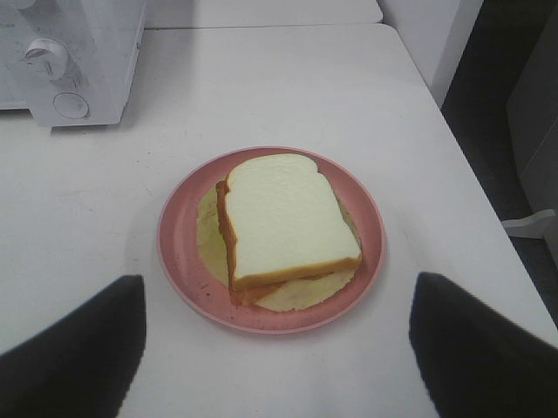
### how far away is point (540, 88) from the camera in this shot
Answer in a sentence.
It's roughly 143 cm from the lens.

### Depth of point (472, 70) minus depth of point (220, 279)? Answer in a sentence.
The gap is 154 cm.

### Distance of point (534, 55) from the lens? Tell me briefly.
Roughly 152 cm.

### I need to know which of point (475, 204) and point (547, 280) is farther from the camera. Answer in a sentence.
Point (547, 280) sits farther back.

### How far from the camera would you say point (518, 353) is? Answer in a sentence.
It's roughly 8 cm from the lens.

### How far is point (547, 280) located from point (220, 279)? Tell me briefly.
~112 cm

### If you stretched a string from point (540, 88) straight to point (472, 70), how long would it be? Answer in a sentence.
My estimate is 51 cm.

